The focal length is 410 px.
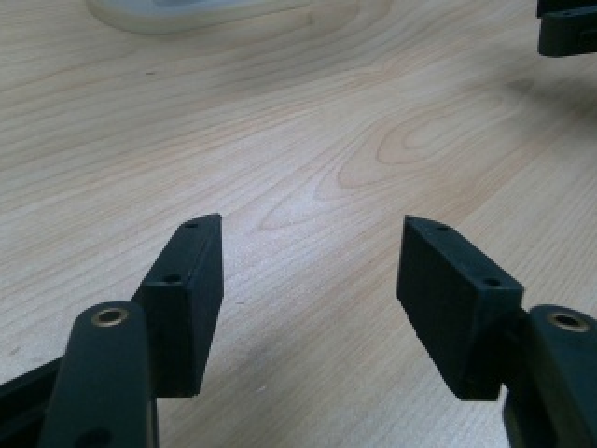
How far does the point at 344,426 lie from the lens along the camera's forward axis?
0.403ft

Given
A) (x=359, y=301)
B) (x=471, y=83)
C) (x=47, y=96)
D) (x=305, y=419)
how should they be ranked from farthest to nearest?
(x=471, y=83), (x=47, y=96), (x=359, y=301), (x=305, y=419)

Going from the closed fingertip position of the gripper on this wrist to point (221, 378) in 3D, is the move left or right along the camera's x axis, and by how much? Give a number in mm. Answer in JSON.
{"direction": "left", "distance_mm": 26}

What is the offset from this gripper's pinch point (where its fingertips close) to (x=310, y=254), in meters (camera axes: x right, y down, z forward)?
(0.002, 0.004, 0.044)

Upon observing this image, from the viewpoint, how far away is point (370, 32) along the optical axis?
289mm

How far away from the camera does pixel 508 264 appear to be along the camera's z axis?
0.599 ft

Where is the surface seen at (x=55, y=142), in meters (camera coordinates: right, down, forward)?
(-0.101, -0.034, 0.160)

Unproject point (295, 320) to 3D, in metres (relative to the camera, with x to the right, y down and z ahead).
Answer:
(-0.001, 0.033, 0.140)

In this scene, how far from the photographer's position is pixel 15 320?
11.6 centimetres

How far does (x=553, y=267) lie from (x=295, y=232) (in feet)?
0.39

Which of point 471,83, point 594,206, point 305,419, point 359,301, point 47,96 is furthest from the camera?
point 471,83

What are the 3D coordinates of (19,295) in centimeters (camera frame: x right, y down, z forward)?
(-8.7, 2.3, 12.1)

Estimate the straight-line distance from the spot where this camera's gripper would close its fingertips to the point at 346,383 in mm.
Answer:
48

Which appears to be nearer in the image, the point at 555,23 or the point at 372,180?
the point at 372,180

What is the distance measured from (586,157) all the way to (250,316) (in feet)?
0.77

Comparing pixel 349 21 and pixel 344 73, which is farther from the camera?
pixel 349 21

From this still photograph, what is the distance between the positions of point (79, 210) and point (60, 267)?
0.03 meters

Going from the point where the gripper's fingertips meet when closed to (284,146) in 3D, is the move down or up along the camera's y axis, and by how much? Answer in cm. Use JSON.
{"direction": "up", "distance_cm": 4.4}

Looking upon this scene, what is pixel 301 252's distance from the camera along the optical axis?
0.16 metres

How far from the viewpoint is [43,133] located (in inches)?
6.37

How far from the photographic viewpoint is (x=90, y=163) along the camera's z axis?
6.25 inches

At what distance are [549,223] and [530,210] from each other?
10 mm

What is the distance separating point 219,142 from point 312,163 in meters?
0.04

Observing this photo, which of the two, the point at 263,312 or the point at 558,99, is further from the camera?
the point at 558,99

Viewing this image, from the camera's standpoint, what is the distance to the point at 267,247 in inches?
6.13

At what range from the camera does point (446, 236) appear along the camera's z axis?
0.294 ft

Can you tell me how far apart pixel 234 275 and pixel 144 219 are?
0.133 feet
